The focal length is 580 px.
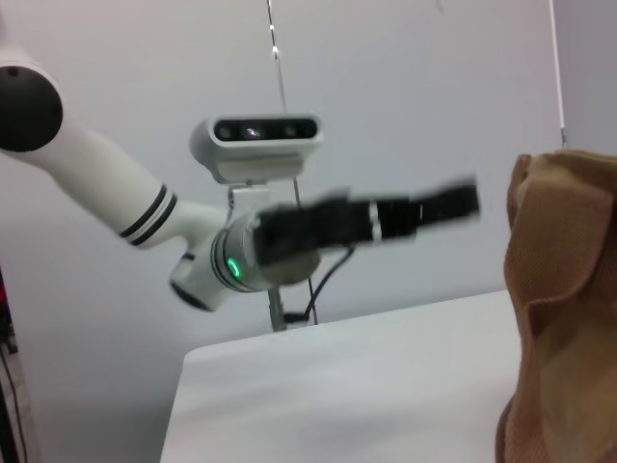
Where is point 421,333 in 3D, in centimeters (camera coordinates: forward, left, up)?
(72.1, -13.1, -12.3)

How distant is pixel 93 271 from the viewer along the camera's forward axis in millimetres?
800

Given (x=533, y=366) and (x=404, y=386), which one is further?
(x=404, y=386)

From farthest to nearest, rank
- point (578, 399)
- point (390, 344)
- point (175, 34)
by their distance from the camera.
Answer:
point (175, 34) → point (390, 344) → point (578, 399)

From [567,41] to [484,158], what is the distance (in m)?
0.191

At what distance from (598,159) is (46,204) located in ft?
2.357

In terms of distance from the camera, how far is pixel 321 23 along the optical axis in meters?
0.807

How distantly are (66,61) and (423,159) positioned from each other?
503 mm

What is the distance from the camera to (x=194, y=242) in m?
0.545

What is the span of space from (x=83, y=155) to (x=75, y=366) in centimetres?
44.0

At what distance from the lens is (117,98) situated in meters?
0.789

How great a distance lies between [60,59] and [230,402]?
0.508 metres

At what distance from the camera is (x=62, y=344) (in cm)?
80.6

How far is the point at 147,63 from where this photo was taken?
2.585ft

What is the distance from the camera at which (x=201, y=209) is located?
0.548 m

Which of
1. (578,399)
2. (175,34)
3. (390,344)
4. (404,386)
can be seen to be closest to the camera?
(578,399)

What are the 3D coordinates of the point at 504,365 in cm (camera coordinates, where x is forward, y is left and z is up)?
(57.9, -18.7, -13.0)

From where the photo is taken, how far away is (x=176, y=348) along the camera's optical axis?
824 millimetres

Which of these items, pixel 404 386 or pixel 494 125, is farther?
pixel 494 125

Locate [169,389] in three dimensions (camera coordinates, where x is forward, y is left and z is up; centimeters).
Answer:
(83.0, 20.6, -22.1)

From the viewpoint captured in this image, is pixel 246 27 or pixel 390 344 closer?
pixel 390 344

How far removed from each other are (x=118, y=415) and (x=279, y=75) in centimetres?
52.4

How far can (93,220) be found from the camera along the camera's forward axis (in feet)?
2.597
